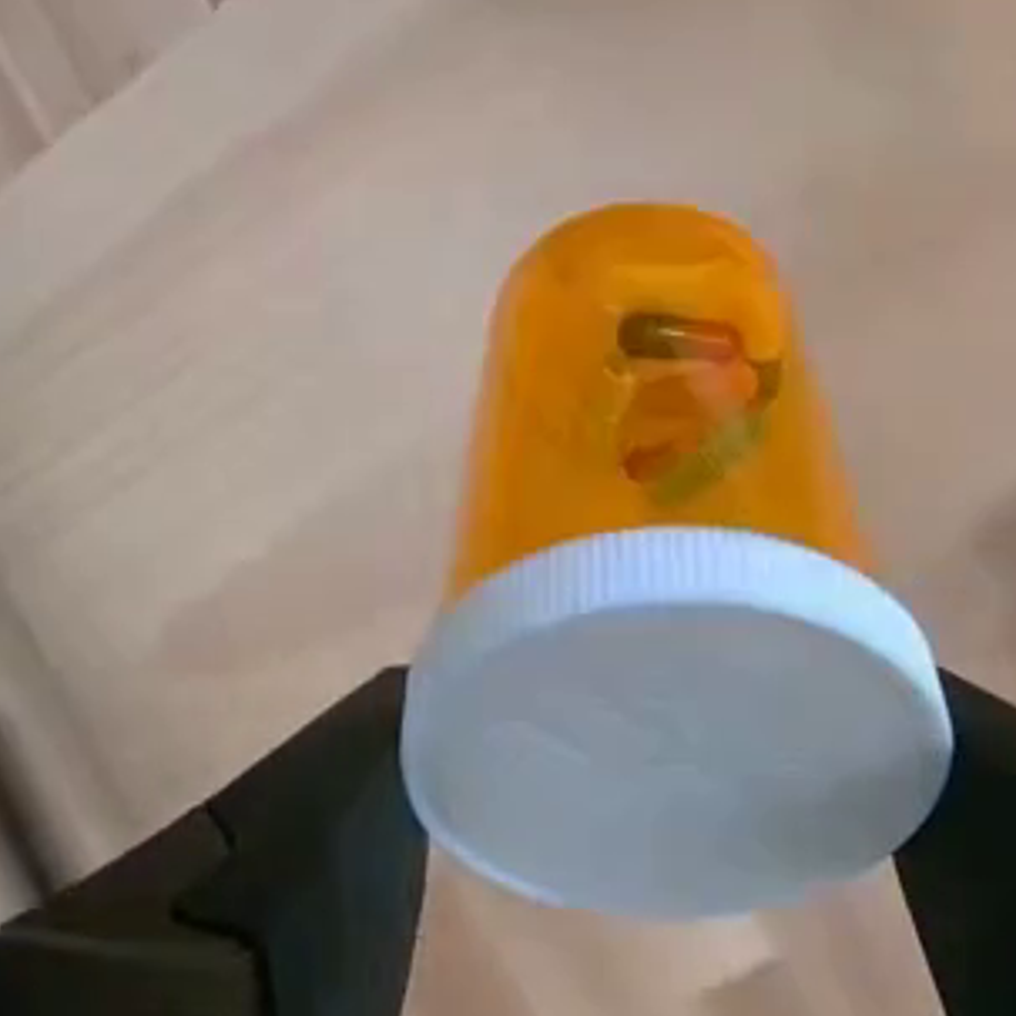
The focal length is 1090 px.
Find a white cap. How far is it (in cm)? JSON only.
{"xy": [682, 732], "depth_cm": 8.3}
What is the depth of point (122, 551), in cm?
25.8
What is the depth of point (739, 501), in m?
0.09
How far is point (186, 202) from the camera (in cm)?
25.6
